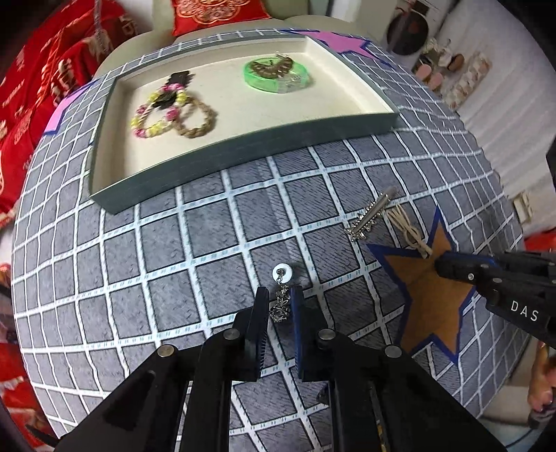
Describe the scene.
A black gripper reaches over a cloth-covered round table, with a small silver ornament at its tips. A shallow tray holding small colourful accessories sits at the far side, and a few more small items lie to the right. Red fabric and part of a room are visible in the background.

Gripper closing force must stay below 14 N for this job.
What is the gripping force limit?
Below 14 N

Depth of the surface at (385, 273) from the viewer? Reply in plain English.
The camera is 0.151 m from the surface at (385, 273).

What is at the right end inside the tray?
A green ring-shaped object with brown items in it

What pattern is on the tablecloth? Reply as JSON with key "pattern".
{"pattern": "grid of light lines on dark grey"}

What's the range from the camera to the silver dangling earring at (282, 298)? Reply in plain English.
That's 0.133 m.

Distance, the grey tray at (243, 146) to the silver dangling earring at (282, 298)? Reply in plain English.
0.111 m

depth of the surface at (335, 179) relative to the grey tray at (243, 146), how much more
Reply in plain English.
0.025 m, approximately.

